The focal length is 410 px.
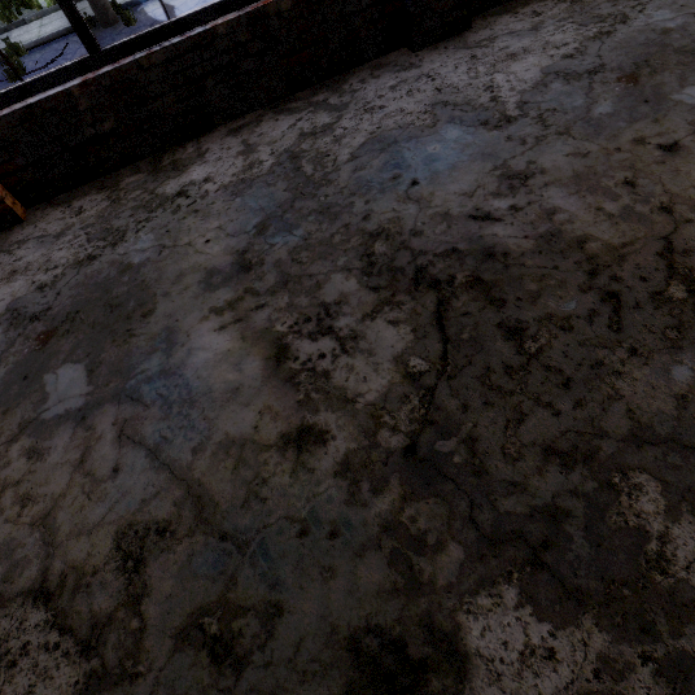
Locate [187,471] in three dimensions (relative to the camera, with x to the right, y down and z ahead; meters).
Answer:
(-0.80, 0.61, 2.01)

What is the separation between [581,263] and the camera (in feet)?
7.43

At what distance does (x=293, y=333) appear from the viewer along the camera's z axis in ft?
7.82

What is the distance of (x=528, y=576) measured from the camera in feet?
4.88

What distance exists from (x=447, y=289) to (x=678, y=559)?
152 centimetres

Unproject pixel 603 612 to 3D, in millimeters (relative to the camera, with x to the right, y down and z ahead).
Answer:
(877, 910, 1388)

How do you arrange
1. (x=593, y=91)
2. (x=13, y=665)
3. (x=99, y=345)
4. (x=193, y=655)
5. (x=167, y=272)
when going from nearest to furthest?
1. (x=193, y=655)
2. (x=13, y=665)
3. (x=99, y=345)
4. (x=167, y=272)
5. (x=593, y=91)

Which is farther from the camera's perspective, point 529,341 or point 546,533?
point 529,341

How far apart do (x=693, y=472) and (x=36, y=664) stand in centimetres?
274

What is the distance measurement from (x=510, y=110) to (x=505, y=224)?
125cm

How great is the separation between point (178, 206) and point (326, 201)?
127cm

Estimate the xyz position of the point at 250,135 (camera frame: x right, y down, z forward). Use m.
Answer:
(-0.87, -1.89, 3.82)

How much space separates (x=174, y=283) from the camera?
2.86 meters

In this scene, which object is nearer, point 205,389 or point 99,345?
point 205,389

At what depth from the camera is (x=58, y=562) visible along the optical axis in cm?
187

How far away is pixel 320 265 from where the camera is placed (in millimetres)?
2666

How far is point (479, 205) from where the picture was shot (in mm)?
2687

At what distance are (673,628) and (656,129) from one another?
113 inches

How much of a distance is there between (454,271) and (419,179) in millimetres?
922

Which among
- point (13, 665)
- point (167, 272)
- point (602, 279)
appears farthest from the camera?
point (167, 272)

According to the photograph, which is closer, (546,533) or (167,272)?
(546,533)

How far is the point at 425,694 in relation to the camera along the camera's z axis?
135cm

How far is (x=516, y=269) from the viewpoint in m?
2.33
